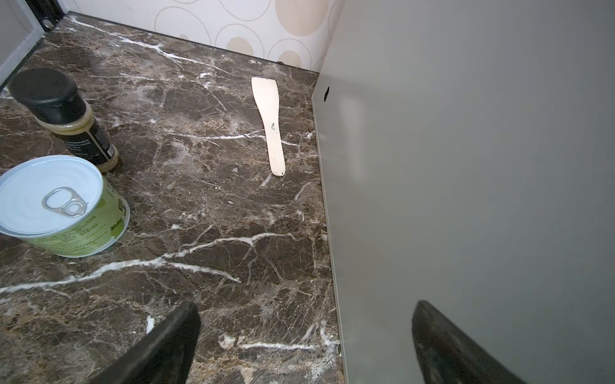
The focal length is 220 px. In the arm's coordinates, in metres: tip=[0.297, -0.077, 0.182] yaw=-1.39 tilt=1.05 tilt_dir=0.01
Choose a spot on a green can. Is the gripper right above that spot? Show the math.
Green can: pixel (65, 211)
Going straight down, the gripper lands at: (258, 328)
Error right in the picture ≈ -0.179 m
Error up in the picture ≈ 0.081 m
Picture right, in the arm's axes = (cos(yaw), sin(yaw)) = (cos(-1.39), sin(-1.39)) = (0.180, -0.984)
Picture up, in the arm's axes = (-sin(yaw), cos(yaw)) = (0.984, 0.180)
Move = error right · picture right + error up · picture up = -0.179 · (0.180, -0.984) + 0.081 · (0.984, 0.180) = (0.047, 0.191) m
Goal = tip + move = (0.297, -0.077) + (0.047, 0.191) = (0.344, 0.114) m
Distance to move = √(0.047² + 0.191²) = 0.197 m
Lined up (within 0.02 m)? 0.197 ≥ 0.02, so no
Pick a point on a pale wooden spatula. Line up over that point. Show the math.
Pale wooden spatula: pixel (263, 85)
Going straight down, the gripper lands at: (258, 328)
Error right in the picture ≈ -0.029 m (as if seen from straight overhead; perspective puts the point's pixel right of the landing spot)
Error up in the picture ≈ 0.380 m
Picture right, in the arm's axes = (cos(yaw), sin(yaw)) = (cos(-1.39), sin(-1.39)) = (0.180, -0.984)
Picture up, in the arm's axes = (-sin(yaw), cos(yaw)) = (0.984, 0.180)
Move = error right · picture right + error up · picture up = -0.029 · (0.180, -0.984) + 0.380 · (0.984, 0.180) = (0.369, 0.097) m
Goal = tip + move = (0.297, -0.077) + (0.369, 0.097) = (0.666, 0.020) m
Distance to move = √(0.369² + 0.097²) = 0.382 m
Lined up already (within 0.02 m)? 0.382 ≥ 0.02, so no
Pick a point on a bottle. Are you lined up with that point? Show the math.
Bottle: pixel (82, 135)
Going straight down, the gripper lands at: (258, 328)
Error right in the picture ≈ -0.198 m
Error up in the picture ≈ 0.156 m
Picture right, in the arm's axes = (cos(yaw), sin(yaw)) = (cos(-1.39), sin(-1.39)) = (0.180, -0.984)
Picture up, in the arm's axes = (-sin(yaw), cos(yaw)) = (0.984, 0.180)
Move = error right · picture right + error up · picture up = -0.198 · (0.180, -0.984) + 0.156 · (0.984, 0.180) = (0.118, 0.223) m
Goal = tip + move = (0.297, -0.077) + (0.118, 0.223) = (0.415, 0.146) m
Distance to move = √(0.118² + 0.223²) = 0.252 m
Lined up (within 0.02 m)? 0.252 ≥ 0.02, so no
